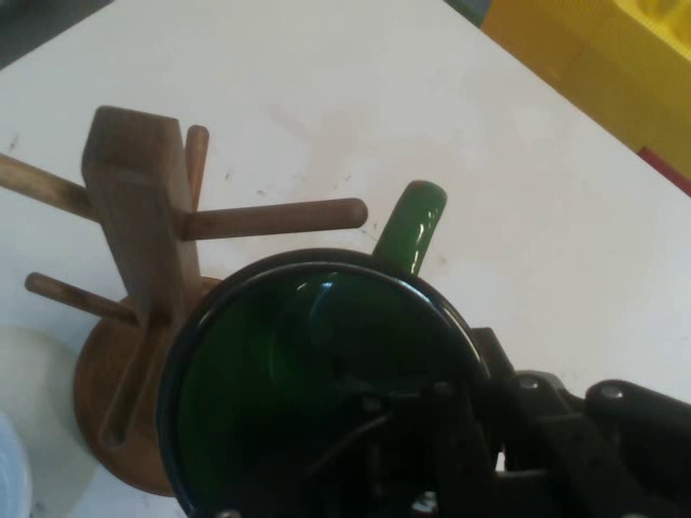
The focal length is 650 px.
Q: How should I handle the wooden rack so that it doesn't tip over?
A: Hold its upright post steady and avoid pushing hard on the pegs.
Q: How far does the camera sit from the spot at (75, 101) in m?
A: Roughly 0.510 m.
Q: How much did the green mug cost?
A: Can't tell from the photo.
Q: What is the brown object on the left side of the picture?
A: It is a wooden mug tree with pegs sticking out of a central post.
